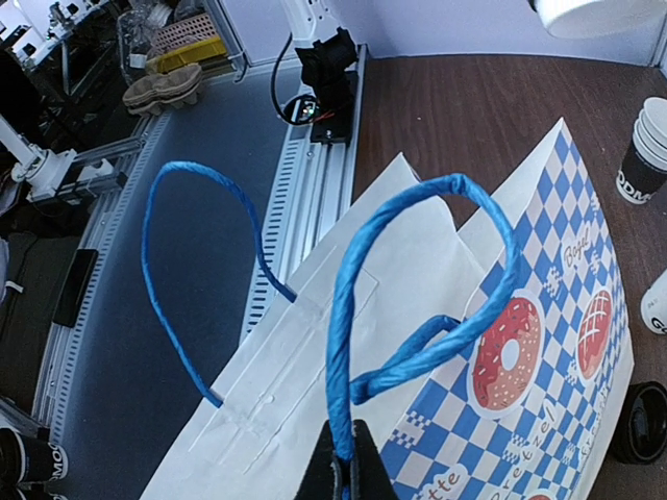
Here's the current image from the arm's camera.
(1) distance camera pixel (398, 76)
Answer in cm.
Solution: 61.8 centimetres.
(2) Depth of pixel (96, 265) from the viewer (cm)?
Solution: Estimated at 56.8 centimetres.
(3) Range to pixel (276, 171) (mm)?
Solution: It's about 559 millimetres away.
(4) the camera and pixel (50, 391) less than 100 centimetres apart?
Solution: yep
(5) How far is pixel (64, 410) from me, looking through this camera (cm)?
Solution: Pixel (64, 410) sits about 43.6 centimetres away.
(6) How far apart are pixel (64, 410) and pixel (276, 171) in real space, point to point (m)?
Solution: Looks like 0.565 metres.
